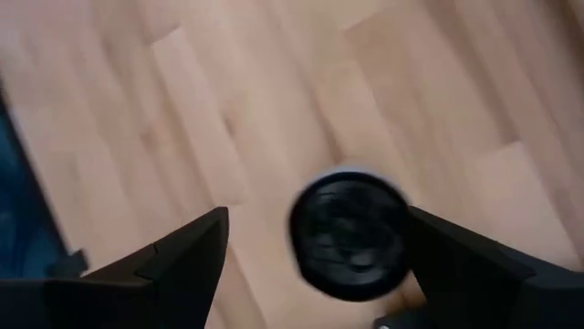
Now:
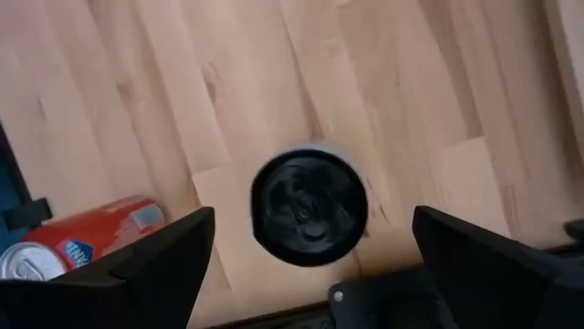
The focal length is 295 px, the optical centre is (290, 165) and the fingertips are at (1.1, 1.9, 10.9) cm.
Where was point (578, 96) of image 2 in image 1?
out of view
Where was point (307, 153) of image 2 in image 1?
[343, 176]
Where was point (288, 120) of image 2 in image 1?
[309, 147]
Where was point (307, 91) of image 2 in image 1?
[326, 117]
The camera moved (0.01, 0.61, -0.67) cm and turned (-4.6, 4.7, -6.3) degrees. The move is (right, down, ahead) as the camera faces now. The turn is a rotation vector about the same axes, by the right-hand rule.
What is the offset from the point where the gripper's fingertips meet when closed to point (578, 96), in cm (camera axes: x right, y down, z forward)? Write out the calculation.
Match in image 1: out of view, so can't triangulate
Depth ~ 21.0 cm
Right of the camera ~ 20.8 cm
Down from the camera ~ -5.0 cm
Offset = (right, down, depth) - fingertips = (20.8, -5.0, 21.0) - (1.1, 1.9, 10.9) = (19.7, -6.9, 10.1) cm
Between the fingers? no
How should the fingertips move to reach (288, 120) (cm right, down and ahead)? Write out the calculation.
Match in image 1: (309, 147)
Lens distortion: small
Without the rotation = (309, 147) rotated by (4.6, -4.7, 6.3) degrees = (288, 124)
Shift in y = 124 - 120 = 4 px, too small to triangulate
Depth ~ 28.3 cm
Right of the camera = (x - centre x) * depth / focal length = (288 - 290) * 28.3 / 295 = -0.2 cm
Down from the camera = (y - centre y) * depth / focal length = (120 - 165) * 28.3 / 295 = -4.3 cm
Offset = (right, down, depth) - fingertips = (-0.2, -4.3, 28.3) - (1.1, 1.9, 10.9) = (-1.3, -6.2, 17.4) cm
Between the fingers? no
